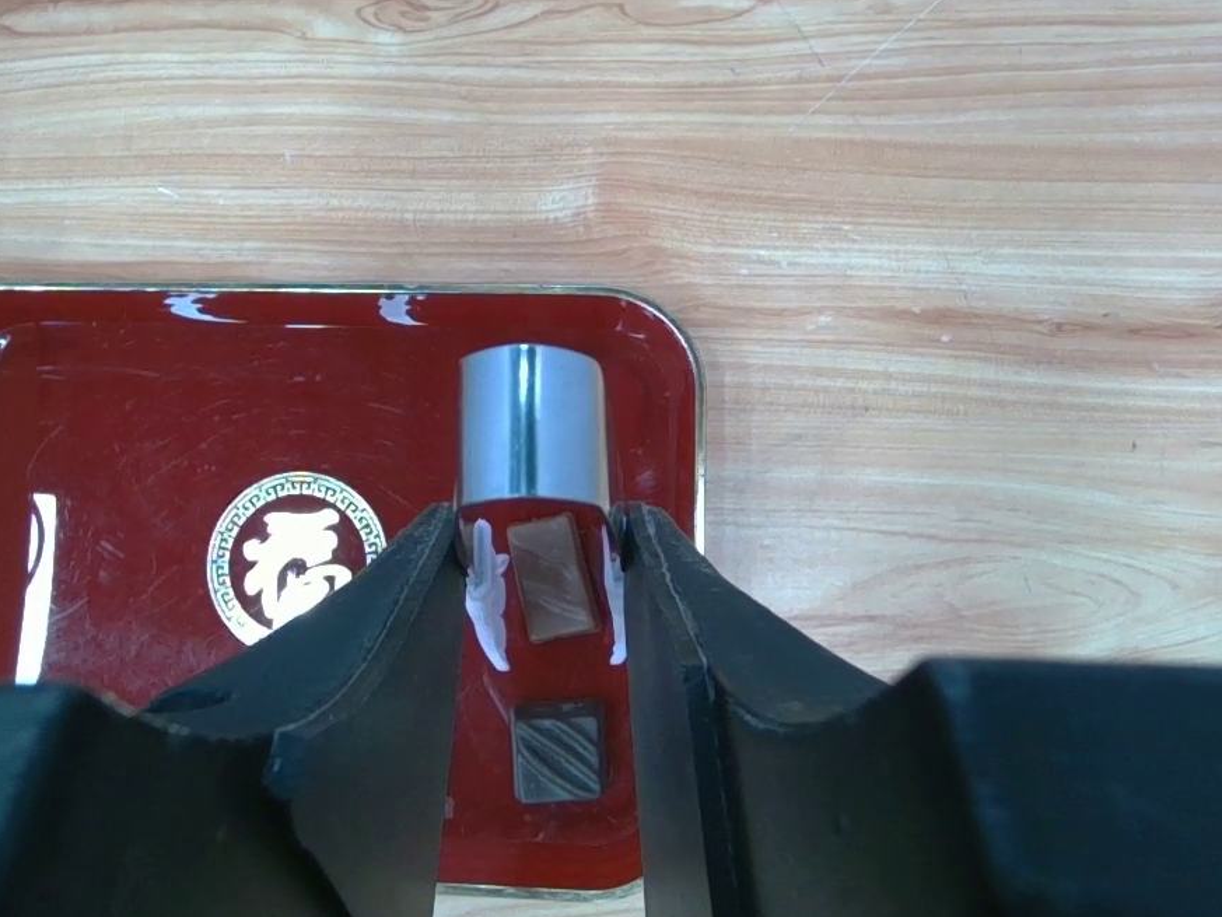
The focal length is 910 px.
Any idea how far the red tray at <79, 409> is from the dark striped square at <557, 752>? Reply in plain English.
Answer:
Close to 181 mm.
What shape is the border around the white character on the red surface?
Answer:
Circle
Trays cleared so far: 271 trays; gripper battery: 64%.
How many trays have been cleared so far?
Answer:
So far, 271 trays have been cleared.
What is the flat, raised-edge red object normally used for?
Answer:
Carrying or serving items
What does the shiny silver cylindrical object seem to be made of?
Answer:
It seems to be made of polished metal.
